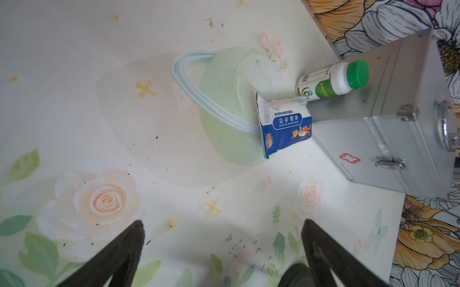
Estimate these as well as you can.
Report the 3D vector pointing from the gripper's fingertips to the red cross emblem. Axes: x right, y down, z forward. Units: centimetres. (26.6, -1.3, 26.0)
